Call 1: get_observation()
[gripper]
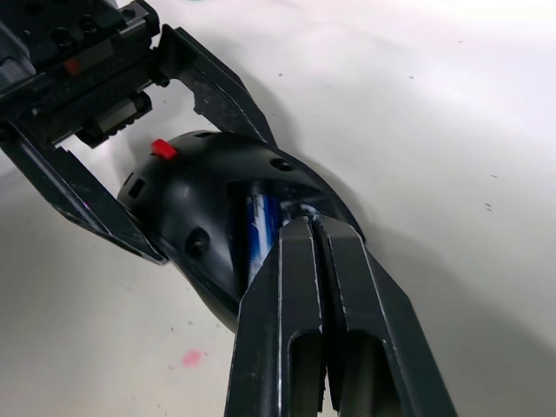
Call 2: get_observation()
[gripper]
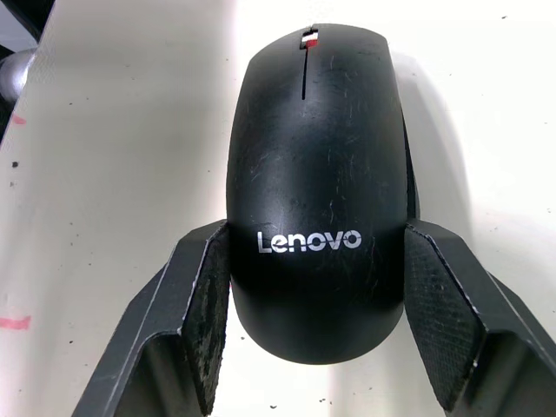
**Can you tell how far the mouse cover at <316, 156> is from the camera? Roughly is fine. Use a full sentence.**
The mouse cover at <316, 156> has a depth from the camera of 89 mm.

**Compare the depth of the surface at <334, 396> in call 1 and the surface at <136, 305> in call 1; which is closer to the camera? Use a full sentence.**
Looking at the surface at <334, 396> in call 1 and the surface at <136, 305> in call 1, the camera sits closer to the surface at <334, 396> in call 1.

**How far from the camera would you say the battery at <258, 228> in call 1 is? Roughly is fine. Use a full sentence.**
The camera sees the battery at <258, 228> in call 1 at a depth of 116 mm.

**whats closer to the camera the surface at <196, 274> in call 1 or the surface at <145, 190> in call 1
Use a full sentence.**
In the depth comparison of the surface at <196, 274> in call 1 and the surface at <145, 190> in call 1, the closer one is the surface at <196, 274> in call 1.

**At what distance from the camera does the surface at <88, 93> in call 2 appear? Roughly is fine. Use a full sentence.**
The camera depth at the surface at <88, 93> in call 2 is 175 mm.

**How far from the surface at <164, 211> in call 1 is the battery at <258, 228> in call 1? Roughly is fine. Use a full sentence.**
In the real scene, the battery at <258, 228> in call 1 and the surface at <164, 211> in call 1 are separated by 36 mm, point to point.

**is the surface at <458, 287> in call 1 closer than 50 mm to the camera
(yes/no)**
No

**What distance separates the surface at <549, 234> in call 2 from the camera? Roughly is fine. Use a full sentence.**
The camera depth at the surface at <549, 234> in call 2 is 122 mm.

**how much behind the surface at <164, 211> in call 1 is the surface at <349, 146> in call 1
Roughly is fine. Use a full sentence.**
Along the depth axis, the surface at <349, 146> in call 1 lies beyond the surface at <164, 211> in call 1 by 36 mm.

